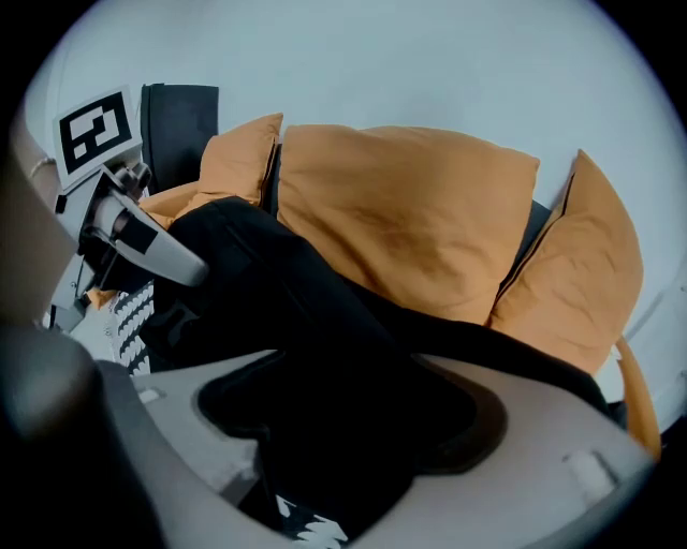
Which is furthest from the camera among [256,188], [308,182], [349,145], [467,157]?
[256,188]

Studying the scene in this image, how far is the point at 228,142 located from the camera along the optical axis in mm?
394

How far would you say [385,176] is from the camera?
0.670 ft

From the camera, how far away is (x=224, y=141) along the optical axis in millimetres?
402

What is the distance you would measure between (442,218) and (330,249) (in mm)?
176

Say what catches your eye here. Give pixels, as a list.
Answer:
- backpack [291, 312]

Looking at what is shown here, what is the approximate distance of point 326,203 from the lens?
0.838 ft

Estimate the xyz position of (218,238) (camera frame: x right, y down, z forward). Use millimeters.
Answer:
(-126, -35, 137)

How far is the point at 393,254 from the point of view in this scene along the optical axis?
0.746 feet

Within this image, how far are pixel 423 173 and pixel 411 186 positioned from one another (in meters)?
0.025

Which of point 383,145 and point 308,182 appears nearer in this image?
point 383,145

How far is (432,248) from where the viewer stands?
0.205 m

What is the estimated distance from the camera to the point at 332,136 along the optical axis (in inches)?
9.16

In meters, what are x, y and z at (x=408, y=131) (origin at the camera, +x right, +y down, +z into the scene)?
(0.098, -0.215, 0.189)

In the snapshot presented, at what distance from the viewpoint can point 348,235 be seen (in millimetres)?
249

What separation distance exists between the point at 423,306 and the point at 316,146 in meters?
0.328

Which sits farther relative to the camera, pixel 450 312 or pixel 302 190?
pixel 302 190

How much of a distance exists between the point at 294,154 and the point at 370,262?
26.7 centimetres
